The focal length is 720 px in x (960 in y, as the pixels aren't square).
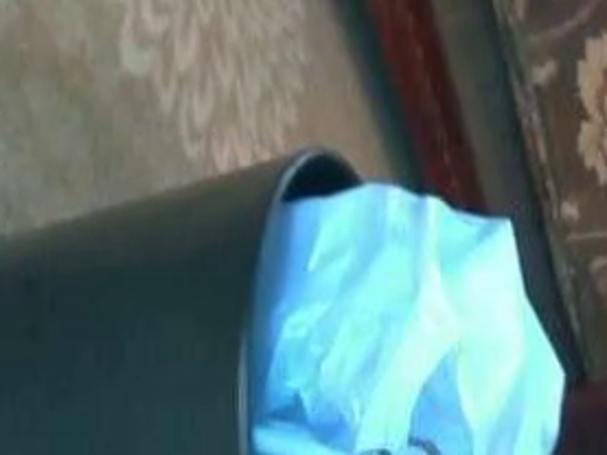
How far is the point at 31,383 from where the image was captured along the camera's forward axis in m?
0.340

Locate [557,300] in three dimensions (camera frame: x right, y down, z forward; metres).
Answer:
(0.417, 0.090, 1.139)

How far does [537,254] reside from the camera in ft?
3.663

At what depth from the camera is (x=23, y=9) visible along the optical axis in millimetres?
542

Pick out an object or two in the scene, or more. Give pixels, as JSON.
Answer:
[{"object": "bag", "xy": [399, 344]}]

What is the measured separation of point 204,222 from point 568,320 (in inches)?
37.03

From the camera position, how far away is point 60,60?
57.0 centimetres

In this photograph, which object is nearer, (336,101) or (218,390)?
(218,390)

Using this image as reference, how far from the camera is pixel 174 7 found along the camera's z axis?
0.707 metres

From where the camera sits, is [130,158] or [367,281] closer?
[367,281]

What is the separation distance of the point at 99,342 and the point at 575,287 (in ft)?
2.939

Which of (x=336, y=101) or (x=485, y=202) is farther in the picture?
(x=485, y=202)

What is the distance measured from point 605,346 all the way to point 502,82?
0.392 metres

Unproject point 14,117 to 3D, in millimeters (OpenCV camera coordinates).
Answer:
(-207, -59, 523)

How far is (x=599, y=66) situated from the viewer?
873 millimetres

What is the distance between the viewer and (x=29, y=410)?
0.337 metres

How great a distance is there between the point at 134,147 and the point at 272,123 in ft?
0.823

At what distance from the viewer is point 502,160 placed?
1.053 meters
